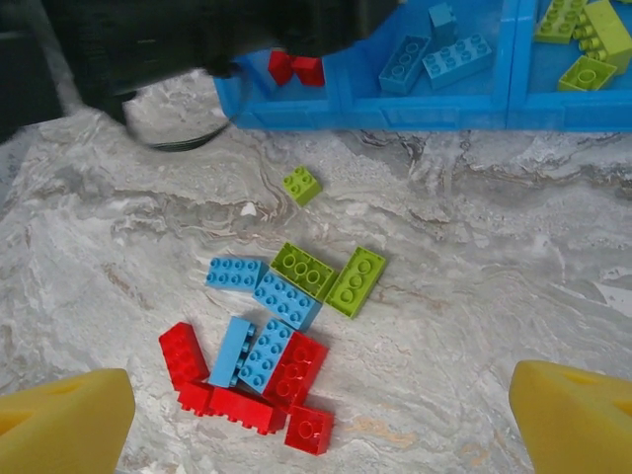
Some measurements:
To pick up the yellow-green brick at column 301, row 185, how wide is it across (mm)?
32 mm or so.

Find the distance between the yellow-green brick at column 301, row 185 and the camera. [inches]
Looks like 16.4 in.

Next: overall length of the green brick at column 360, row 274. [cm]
Looks like 6.2 cm.

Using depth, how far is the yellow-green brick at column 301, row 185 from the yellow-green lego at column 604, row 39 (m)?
Roughly 0.303 m.

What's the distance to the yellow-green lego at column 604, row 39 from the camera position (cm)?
Somewhere near 33.3 cm.

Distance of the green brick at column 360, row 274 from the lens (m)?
About 0.363 m.

